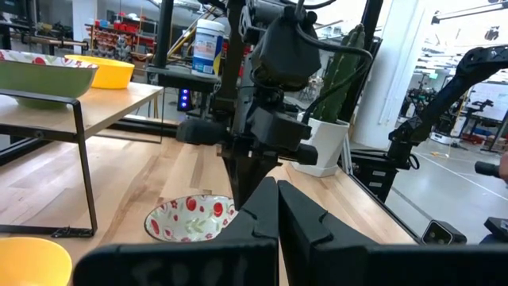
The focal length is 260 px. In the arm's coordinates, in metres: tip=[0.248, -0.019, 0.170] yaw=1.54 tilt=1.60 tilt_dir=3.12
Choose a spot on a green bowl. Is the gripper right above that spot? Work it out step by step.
Green bowl: at (40, 79)
Where the gripper would land: below the image
Offset right in the image ≈ -0.283 m
Offset up in the image ≈ 0.227 m
Image right, in the arm's axes = (cos(yaw), sin(yaw)) = (cos(1.54), sin(1.54)) = (0.031, 1.000)
Image up, in the arm's axes = (-sin(yaw), cos(yaw)) = (-1.000, 0.031)
Move = offset right × image right + offset up × image up = -0.283 × (0.031, 1.000) + 0.227 × (-1.000, 0.031) = (-0.236, -0.276) m
Target = tip + move = (0.248, -0.019) + (-0.236, -0.276) = (0.012, -0.295) m
Distance to move = √((-0.236)² + (-0.276)²) = 0.363 m
Lined up (within 0.02 m)? 0.363 ≥ 0.02, so no
